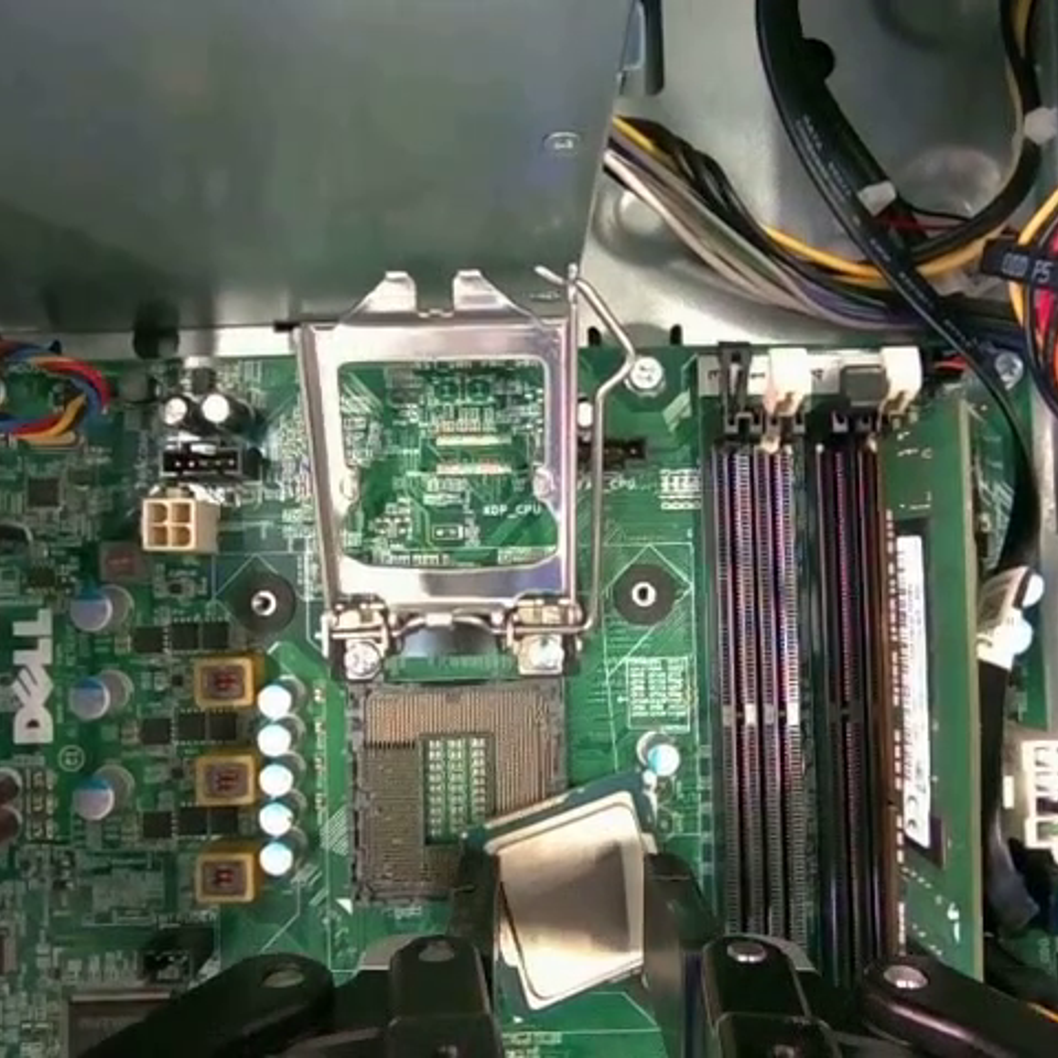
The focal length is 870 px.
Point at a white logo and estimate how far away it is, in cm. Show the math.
Position in the image: (31, 684)
Opposite edges: (31, 620), (33, 744)
Size in pixels = sqrt((33 - 31)^2 + (744 - 620)^2) = 124 px
Real size: about 2.4 cm
Distance = focal length * real size / size in pixels = 870 * 2.4 / 124 = 16.8 cm
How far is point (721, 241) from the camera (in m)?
0.17
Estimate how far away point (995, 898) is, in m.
0.14
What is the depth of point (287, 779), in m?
0.16
